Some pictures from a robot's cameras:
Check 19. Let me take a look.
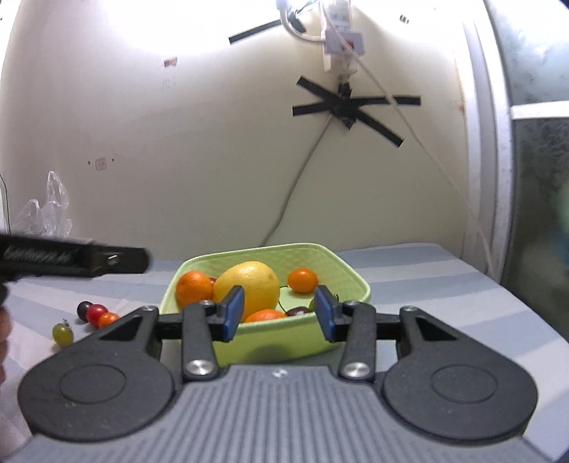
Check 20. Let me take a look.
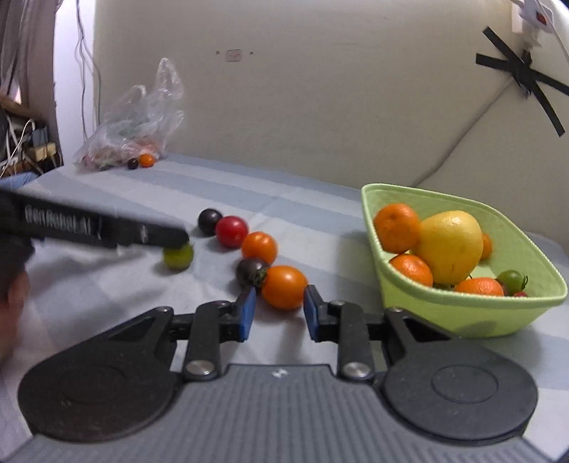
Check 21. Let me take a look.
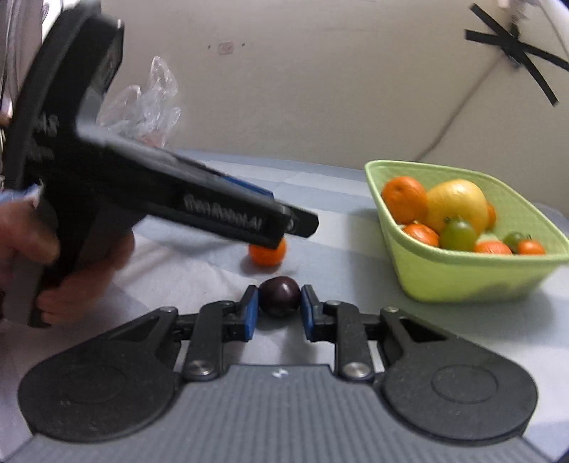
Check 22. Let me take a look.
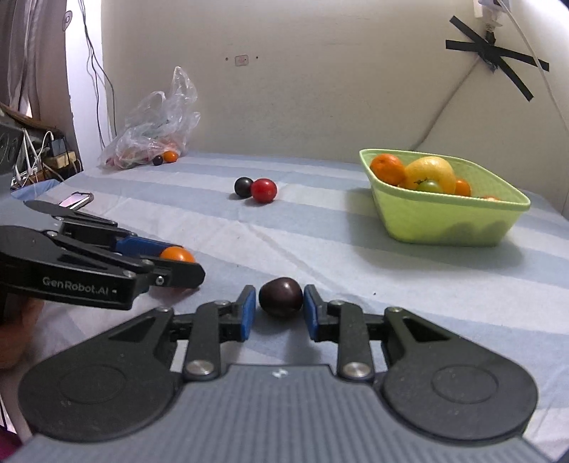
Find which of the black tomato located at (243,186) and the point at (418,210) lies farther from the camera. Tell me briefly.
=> That's the black tomato located at (243,186).
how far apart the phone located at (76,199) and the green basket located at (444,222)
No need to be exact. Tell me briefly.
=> Around 52 cm, point to point.
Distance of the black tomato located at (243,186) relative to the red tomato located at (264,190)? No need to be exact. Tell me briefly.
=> ~4 cm
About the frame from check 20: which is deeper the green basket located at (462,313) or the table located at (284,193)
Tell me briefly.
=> The table is the more distant one.
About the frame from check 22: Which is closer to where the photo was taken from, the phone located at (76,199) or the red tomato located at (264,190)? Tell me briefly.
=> The red tomato is closest.
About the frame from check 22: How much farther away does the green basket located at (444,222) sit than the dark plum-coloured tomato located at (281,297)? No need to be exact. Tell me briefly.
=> 5 cm more distance.
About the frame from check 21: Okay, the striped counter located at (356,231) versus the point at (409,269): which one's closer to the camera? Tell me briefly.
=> The nearer one is the point at (409,269).
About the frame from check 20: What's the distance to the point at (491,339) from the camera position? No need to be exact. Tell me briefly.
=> Depth: 14 cm.
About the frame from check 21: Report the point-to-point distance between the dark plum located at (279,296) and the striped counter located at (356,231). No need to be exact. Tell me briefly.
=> About 13 cm.
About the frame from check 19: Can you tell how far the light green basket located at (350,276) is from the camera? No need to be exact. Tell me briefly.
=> About 23 cm from the camera.
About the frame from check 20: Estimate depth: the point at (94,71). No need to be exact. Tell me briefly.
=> It's roughly 58 cm from the lens.
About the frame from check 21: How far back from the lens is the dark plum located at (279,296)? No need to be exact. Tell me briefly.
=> Roughly 13 cm.
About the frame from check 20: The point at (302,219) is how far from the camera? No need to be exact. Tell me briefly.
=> I'd say 29 cm.
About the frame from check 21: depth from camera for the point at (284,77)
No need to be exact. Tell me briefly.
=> Estimated at 40 cm.
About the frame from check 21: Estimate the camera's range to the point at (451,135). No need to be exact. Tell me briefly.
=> 33 cm from the camera.
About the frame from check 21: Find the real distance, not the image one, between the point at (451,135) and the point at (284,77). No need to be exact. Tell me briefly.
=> My estimate is 29 cm.
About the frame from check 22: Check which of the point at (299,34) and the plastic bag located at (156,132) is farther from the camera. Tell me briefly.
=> My answer is the plastic bag located at (156,132).
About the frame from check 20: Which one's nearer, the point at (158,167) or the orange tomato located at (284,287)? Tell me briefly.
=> The orange tomato located at (284,287) sits closer.
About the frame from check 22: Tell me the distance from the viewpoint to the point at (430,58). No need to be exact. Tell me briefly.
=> The point at (430,58) sits about 34 cm away.
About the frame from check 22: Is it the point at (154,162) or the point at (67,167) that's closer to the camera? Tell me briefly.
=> The point at (154,162) is closest.
